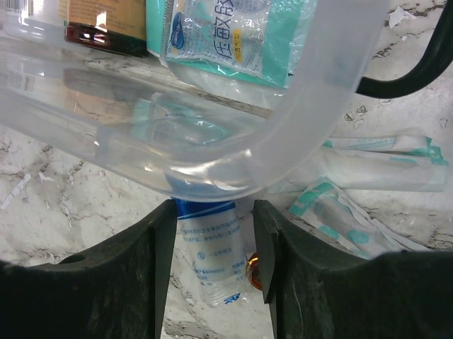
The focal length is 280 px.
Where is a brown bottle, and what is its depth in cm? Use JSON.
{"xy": [106, 25], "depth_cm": 13.9}
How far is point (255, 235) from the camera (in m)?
0.141
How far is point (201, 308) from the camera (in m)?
0.207
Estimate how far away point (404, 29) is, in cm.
13.1
